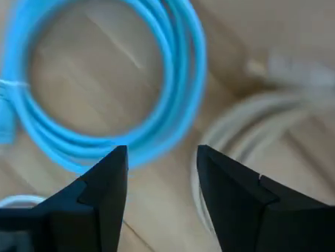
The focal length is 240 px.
In the end effector's frame, what displacement reaches the beige coil seen at (280, 118)?
A. right: 76 mm; up: 1 mm; forward: 48 mm
B. left: 76 mm; up: 1 mm; forward: 48 mm
Answer: A. right: 76 mm; up: 1 mm; forward: 48 mm
